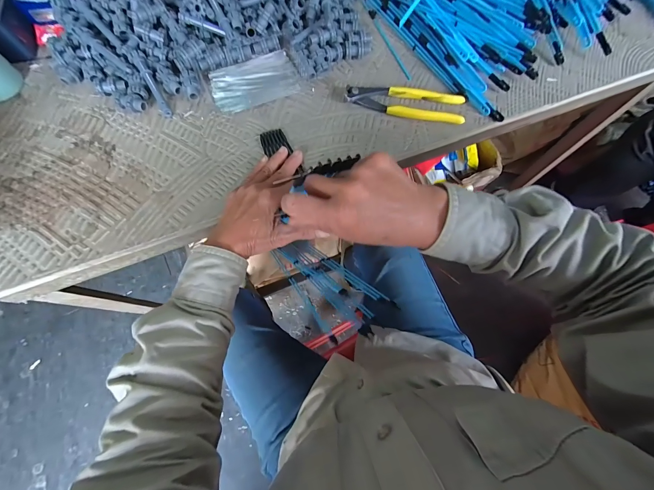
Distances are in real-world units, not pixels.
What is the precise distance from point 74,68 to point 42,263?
278mm

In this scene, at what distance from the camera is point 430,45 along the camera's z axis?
17.08 inches

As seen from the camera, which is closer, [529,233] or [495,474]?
[495,474]

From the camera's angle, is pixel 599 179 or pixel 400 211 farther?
pixel 599 179

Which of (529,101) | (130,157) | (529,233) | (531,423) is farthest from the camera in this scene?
(529,101)

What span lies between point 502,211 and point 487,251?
0.037 m

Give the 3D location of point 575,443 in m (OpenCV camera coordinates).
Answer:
(0.142, 0.113, 0.166)

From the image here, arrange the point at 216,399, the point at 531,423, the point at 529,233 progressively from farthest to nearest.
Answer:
1. the point at 216,399
2. the point at 529,233
3. the point at 531,423

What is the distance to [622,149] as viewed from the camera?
746mm

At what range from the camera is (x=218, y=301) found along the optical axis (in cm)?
29.0

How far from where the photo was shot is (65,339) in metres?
0.994

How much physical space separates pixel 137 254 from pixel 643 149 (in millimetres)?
1082

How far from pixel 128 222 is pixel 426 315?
46.2cm

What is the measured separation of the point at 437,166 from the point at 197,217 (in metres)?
0.881

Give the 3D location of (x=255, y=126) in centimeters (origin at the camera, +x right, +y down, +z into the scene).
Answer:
(-9.8, -16.3, 40.2)

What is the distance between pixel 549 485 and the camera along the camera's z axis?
0.511ft

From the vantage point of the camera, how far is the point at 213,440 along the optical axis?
0.266 metres

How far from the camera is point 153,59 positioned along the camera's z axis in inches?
16.02

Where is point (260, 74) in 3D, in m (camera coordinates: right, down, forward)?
(-0.098, -0.251, 0.428)

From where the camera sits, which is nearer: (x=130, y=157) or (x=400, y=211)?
(x=400, y=211)

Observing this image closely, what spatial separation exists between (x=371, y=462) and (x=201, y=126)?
0.423 m

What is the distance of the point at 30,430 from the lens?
0.939 m

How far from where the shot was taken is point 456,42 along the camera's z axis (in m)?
0.419
